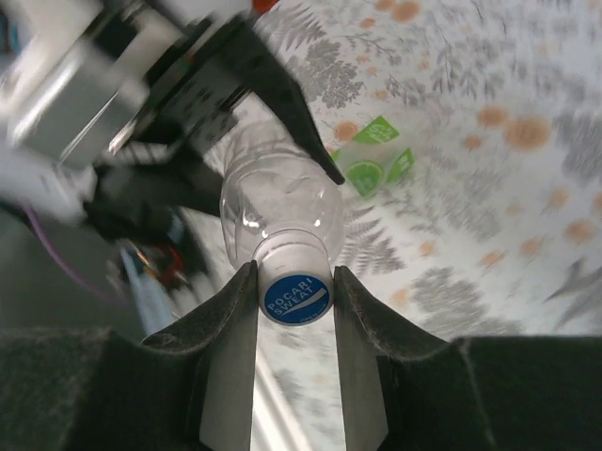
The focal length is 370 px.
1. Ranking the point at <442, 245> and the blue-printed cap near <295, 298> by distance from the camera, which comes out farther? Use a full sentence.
Comparing how far the point at <442, 245> and the blue-printed cap near <295, 298> are from the camera, the farther is the point at <442, 245>.
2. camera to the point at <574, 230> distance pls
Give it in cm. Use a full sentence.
Seen from the camera, the point at <574, 230> lies at a depth of 34.0 cm.
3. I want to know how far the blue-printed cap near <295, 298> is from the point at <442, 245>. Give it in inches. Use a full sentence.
The blue-printed cap near <295, 298> and the point at <442, 245> are 12.5 in apart.
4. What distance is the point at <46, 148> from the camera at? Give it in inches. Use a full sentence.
The depth of the point at <46, 148> is 4.8 in.
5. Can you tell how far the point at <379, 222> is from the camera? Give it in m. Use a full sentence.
From the lens, the point at <379, 222> is about 0.423 m away.
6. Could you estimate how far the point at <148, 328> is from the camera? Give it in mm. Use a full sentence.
The point at <148, 328> sits 507 mm from the camera.
